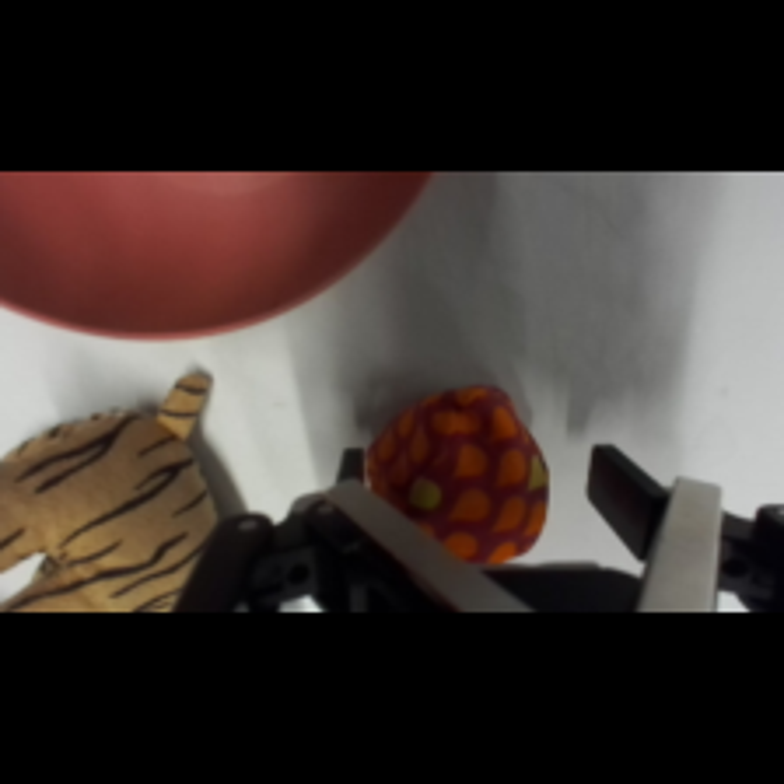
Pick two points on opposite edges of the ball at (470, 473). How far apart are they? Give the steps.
Physical span ~ 5.8 cm
Opposite edges: (406, 409), (534, 538)
Span in pixels = sqrt((534 - 406)**2 + (538 - 409)**2) = 182 px
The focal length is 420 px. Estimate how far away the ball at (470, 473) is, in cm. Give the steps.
Depth = focal length * physical span / span in pixels = 420 * 5.8 / 182 = 13.4 cm
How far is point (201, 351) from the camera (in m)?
0.169
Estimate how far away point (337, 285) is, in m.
0.159
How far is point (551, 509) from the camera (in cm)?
18.5
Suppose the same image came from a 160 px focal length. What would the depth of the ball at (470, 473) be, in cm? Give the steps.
Depth = focal length * physical span / span in pixels = 160 * 5.8 / 182 = 5.1 cm
